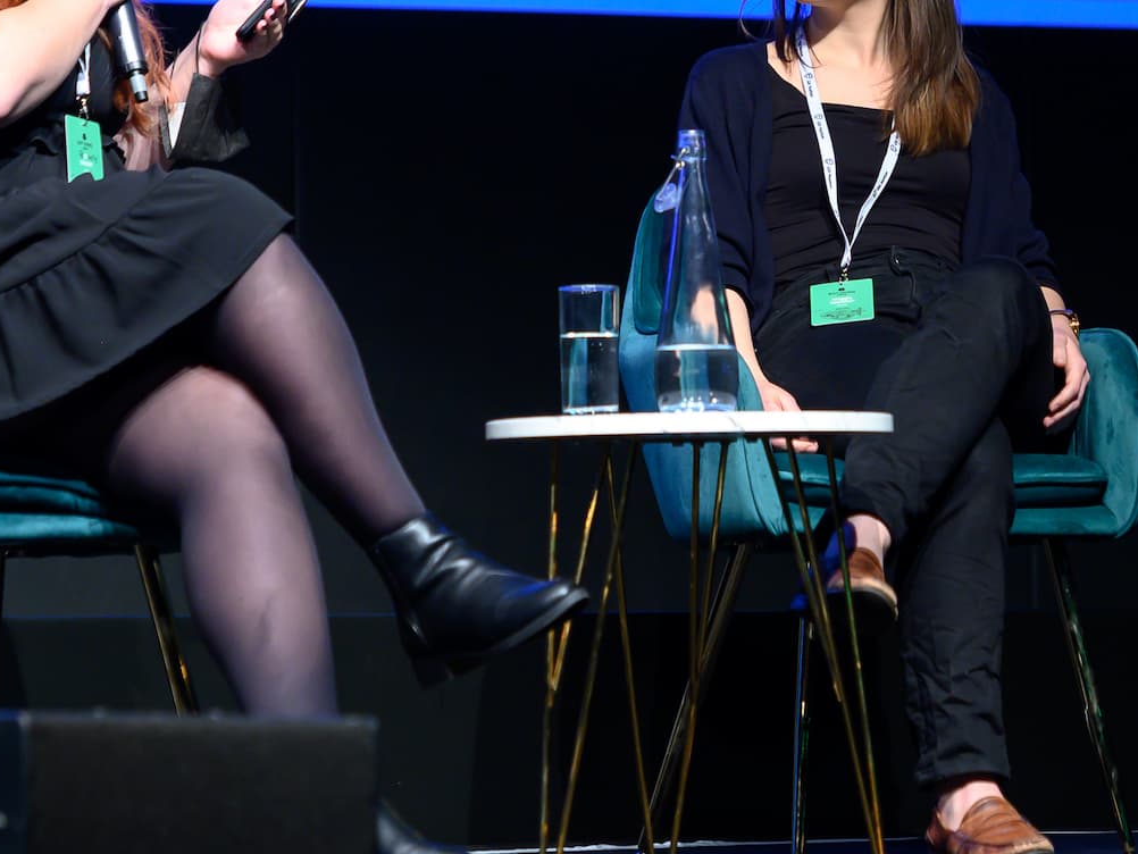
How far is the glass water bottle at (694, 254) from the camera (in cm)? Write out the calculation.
Opposite edges: (698, 130), (696, 412)
Real span ≈ 28.8 cm
Span in the image = √((698 − 696)² + (412 − 130)²) = 282 px
Focal length ≈ 4230 px
Distance from the camera = focal length × real span / span in the image = 4230 × 28.8 / 282 = 432.0 cm
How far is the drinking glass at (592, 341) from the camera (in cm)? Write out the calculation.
Opposite edges: (588, 283), (589, 414)
Real span ≈ 13.8 cm
Span in the image = √((589 − 588)² + (414 − 283)²) = 131 px
Distance from the camera = focal length × real span / span in the image = 4230 × 13.8 / 131 = 445.6 cm
